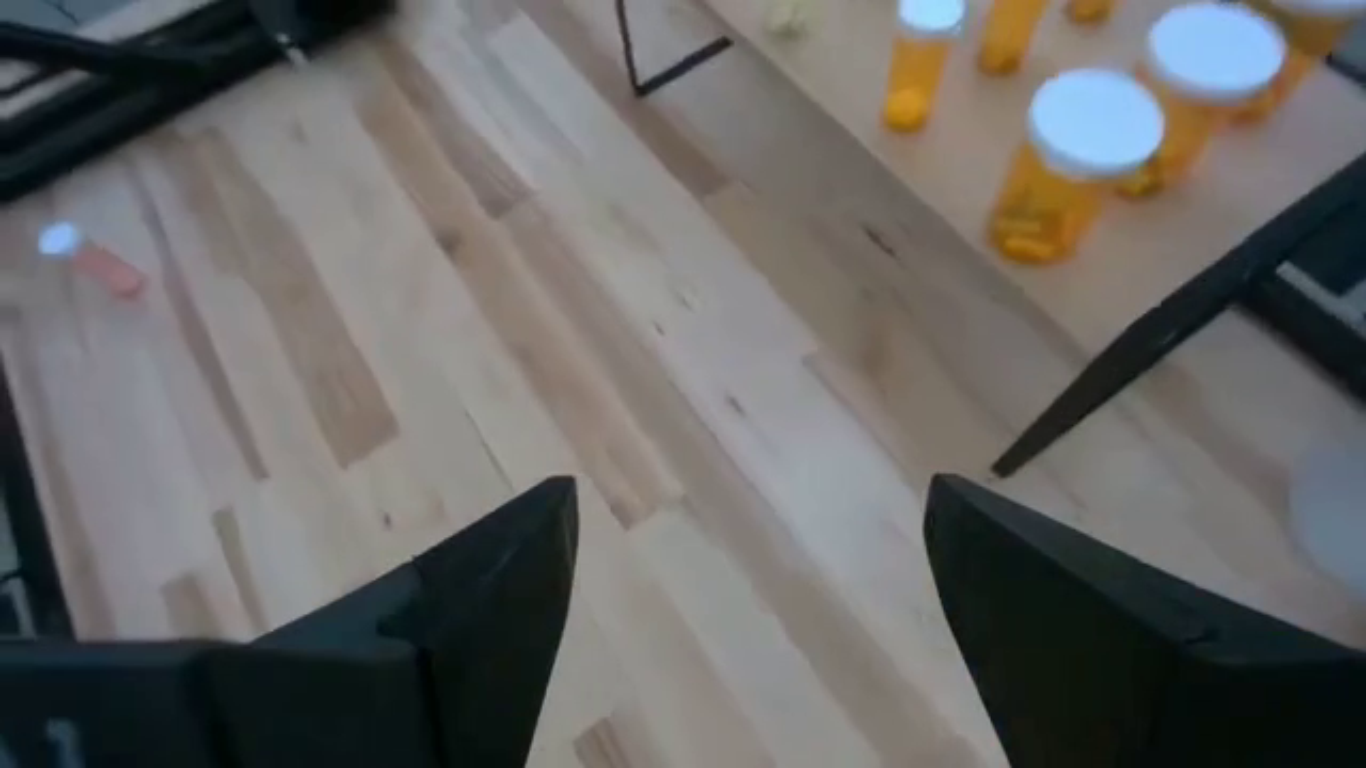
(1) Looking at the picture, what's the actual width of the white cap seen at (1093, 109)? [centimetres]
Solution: My estimate is 4.5cm.
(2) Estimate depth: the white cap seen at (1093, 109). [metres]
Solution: I'd say 0.245m.
